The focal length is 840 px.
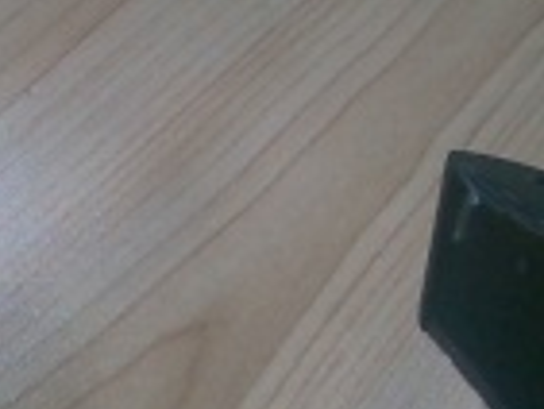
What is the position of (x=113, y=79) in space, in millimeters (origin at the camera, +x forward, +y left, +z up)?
(163, 31, 25)

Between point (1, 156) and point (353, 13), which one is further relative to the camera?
point (353, 13)

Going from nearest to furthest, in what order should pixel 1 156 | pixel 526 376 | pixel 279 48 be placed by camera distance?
pixel 526 376 → pixel 1 156 → pixel 279 48

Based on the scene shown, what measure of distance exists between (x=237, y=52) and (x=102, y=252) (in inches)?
2.15

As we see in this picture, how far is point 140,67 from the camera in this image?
0.547 feet

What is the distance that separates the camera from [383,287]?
16.6cm

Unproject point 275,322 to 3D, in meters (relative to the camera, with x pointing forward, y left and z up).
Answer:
(0.155, 0.000, -0.021)

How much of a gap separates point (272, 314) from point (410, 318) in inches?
1.08

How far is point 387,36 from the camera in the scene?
19.3 centimetres

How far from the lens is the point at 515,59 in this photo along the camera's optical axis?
0.204m

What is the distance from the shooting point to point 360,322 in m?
0.161

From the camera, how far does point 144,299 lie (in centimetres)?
14.7

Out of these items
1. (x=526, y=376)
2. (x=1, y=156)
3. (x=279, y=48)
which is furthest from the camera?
(x=279, y=48)

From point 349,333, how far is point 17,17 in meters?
0.088

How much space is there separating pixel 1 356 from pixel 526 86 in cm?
13.0

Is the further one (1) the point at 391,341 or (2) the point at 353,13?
(2) the point at 353,13

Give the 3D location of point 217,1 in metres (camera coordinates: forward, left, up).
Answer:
(0.181, 0.012, 0.043)

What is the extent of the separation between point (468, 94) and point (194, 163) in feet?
0.217

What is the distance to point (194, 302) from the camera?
5.93 inches

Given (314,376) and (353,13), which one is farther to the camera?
(353,13)

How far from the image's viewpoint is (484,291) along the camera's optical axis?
102 millimetres

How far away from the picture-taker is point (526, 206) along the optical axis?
3.81 inches

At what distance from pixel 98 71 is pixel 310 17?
5.0cm
